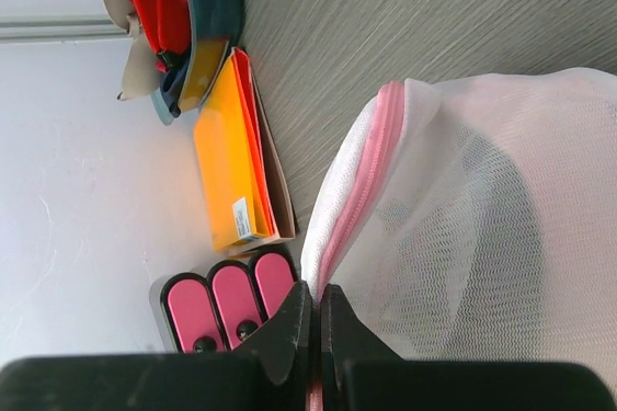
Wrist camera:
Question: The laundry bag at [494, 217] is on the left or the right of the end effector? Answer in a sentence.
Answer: The answer is right.

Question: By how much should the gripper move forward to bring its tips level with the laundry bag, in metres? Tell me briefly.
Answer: Roughly 0.046 metres ahead of the tips.

